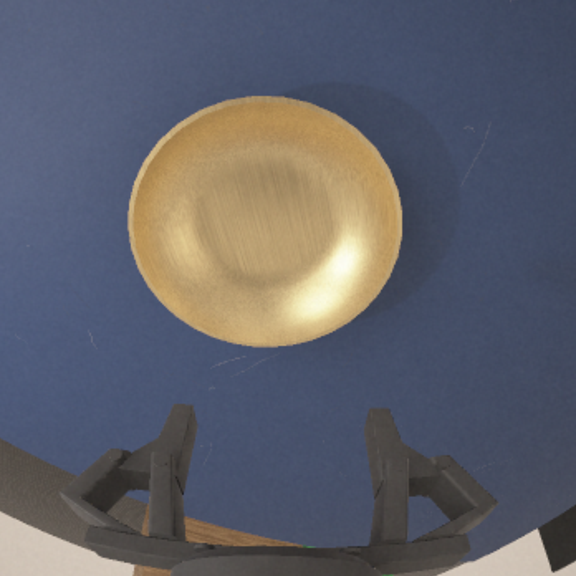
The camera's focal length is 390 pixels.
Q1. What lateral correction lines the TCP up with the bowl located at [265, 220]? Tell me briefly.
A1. It's 1.2 centimeters to the left.

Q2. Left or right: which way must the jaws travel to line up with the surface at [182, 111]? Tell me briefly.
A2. Left for the surface at [182, 111].

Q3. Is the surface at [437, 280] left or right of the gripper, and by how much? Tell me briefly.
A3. Roughly 11.3 centimeters to the right for the surface at [437, 280].

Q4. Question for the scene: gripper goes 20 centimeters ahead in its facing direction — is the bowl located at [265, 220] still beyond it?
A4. no

